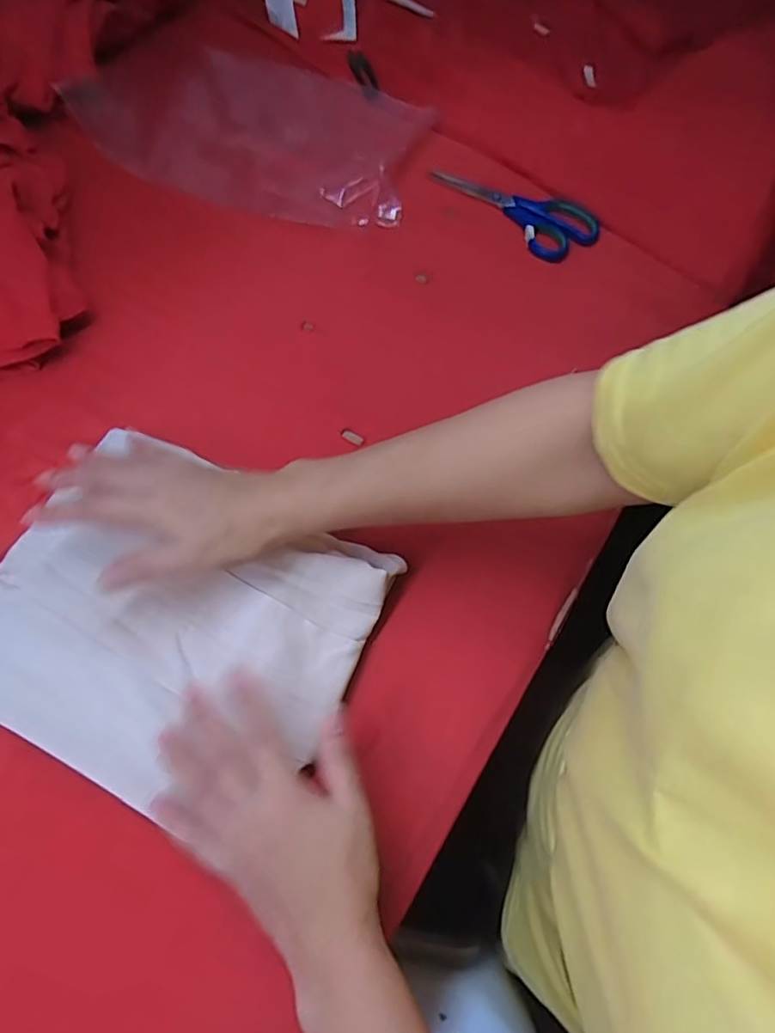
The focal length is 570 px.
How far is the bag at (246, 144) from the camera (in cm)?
59.9
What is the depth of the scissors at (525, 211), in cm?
58.1
